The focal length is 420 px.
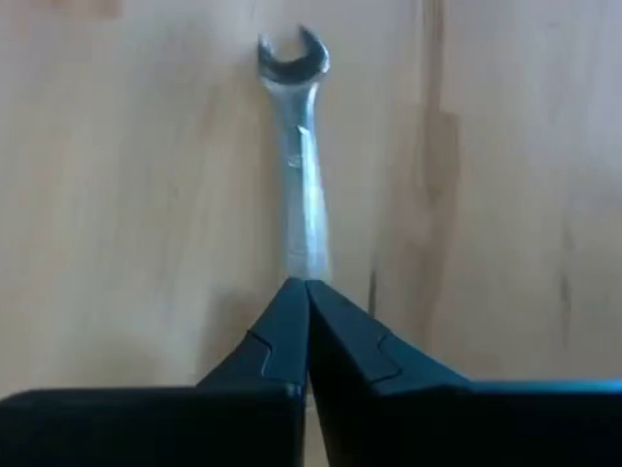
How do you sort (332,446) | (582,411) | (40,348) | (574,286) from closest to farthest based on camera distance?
(582,411) → (332,446) → (40,348) → (574,286)

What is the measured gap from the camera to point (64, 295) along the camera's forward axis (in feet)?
0.365

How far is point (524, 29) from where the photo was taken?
14.4 centimetres

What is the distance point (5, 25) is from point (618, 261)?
200mm

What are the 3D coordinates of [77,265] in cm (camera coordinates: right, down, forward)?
(-6.5, 0.9, 11.3)

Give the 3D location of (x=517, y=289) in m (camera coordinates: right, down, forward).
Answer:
(0.059, 0.016, 0.126)

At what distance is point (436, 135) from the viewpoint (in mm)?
133

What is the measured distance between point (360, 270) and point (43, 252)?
0.294ft

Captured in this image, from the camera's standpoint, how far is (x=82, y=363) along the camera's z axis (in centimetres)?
10.9

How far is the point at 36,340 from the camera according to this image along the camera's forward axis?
108 mm

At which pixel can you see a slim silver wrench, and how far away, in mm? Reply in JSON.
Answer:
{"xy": [297, 155], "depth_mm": 125}

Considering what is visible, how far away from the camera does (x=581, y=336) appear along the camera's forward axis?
12.5 cm

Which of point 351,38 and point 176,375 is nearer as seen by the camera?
point 176,375

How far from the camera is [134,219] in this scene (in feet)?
0.385

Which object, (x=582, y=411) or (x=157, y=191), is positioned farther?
(x=157, y=191)

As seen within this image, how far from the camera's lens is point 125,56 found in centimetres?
12.7

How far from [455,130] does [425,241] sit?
3.7 centimetres

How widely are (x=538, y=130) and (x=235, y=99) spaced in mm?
95
